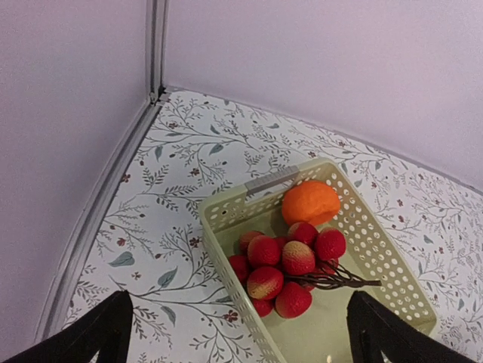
Report the depth value at the orange fruit at (312, 202). Tell me briefly.
Maybe 12.4 inches.
What distance separates the pale green perforated basket at (315, 336) from the camera? Answer in a sentence.
It's about 10.9 inches away.
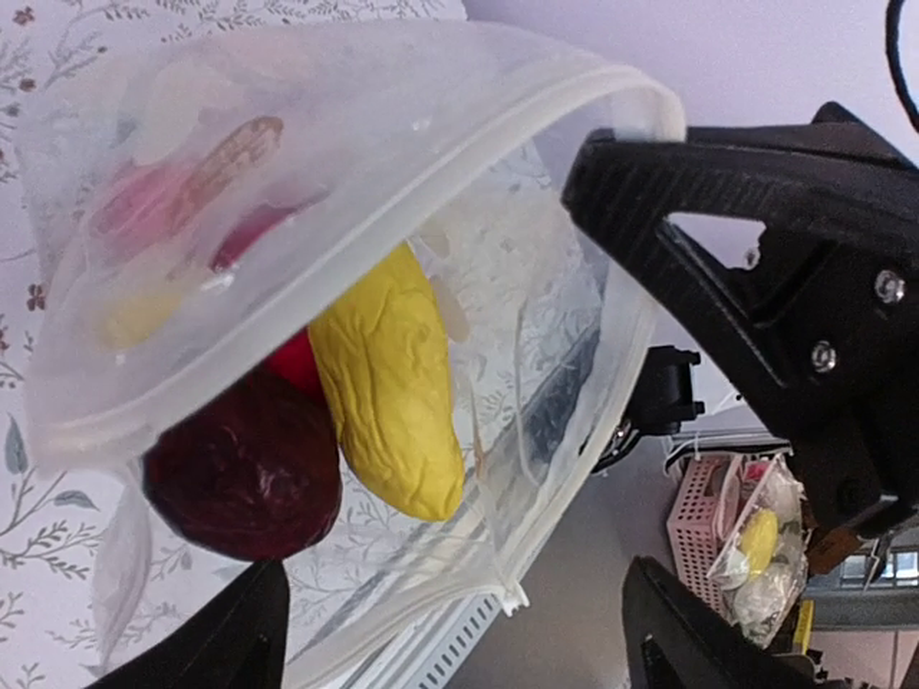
Report the depth value at the yellow fruit at (378, 338). Tell me briefly.
Maybe 5.7 inches.
What distance separates the dark maroon fruit at (244, 480) from the camera? Answer in a sentence.
It's about 5.1 inches away.
